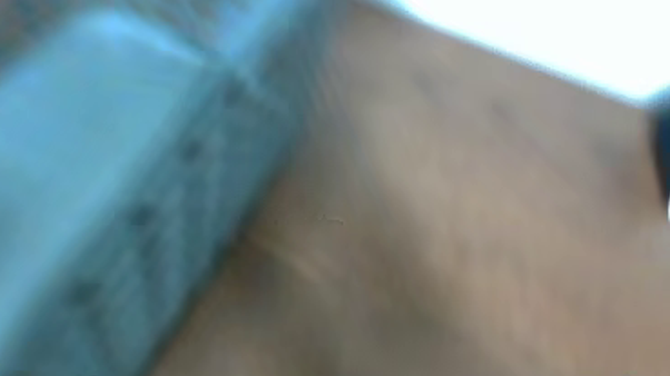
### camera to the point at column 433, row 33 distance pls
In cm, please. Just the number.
65.3

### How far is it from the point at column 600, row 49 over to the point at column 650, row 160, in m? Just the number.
0.129

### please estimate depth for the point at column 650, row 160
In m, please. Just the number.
0.590

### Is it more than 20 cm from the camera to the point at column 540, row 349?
Yep

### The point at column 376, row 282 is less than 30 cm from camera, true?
Nope

